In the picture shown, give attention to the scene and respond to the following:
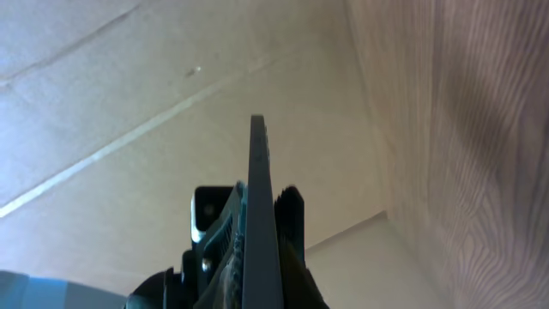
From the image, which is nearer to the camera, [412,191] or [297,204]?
[297,204]

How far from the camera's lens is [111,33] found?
1.041 ft

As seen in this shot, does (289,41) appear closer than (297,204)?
No

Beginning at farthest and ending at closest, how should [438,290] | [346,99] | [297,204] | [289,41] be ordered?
1. [438,290]
2. [346,99]
3. [289,41]
4. [297,204]

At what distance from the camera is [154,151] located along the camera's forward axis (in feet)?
1.461

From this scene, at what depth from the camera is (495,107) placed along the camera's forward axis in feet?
0.762

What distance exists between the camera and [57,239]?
0.512 metres

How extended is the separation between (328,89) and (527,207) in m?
0.299

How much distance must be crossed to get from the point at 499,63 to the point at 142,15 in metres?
0.348

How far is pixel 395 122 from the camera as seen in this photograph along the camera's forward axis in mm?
437

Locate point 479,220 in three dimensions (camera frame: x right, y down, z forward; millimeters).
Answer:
(271, 88, 362)

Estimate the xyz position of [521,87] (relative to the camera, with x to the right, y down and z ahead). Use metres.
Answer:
(0.181, -0.047, 0.200)

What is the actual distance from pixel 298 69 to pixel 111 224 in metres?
0.448

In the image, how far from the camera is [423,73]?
0.298 meters

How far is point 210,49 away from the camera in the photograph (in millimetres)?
364

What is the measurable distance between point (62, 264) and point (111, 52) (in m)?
0.481

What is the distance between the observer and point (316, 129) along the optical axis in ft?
1.717

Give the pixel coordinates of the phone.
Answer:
(257, 171)
